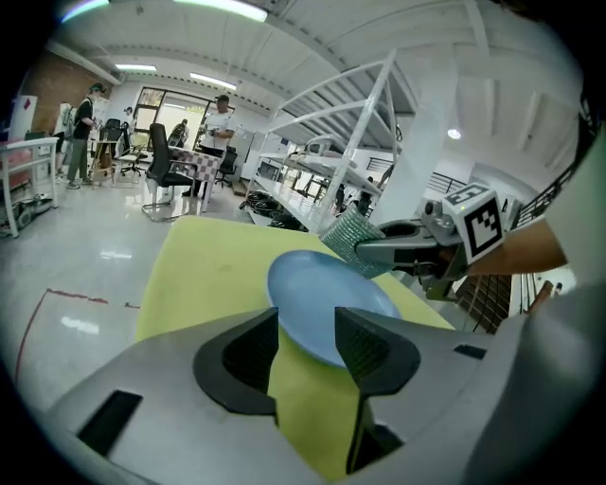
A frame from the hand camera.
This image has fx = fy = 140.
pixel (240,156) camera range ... 170.5 in
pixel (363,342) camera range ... 2.5 in
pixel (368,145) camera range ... 49.0 in
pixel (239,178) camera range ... 182.6 in
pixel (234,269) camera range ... 8.5 in
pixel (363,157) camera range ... 226.9 in
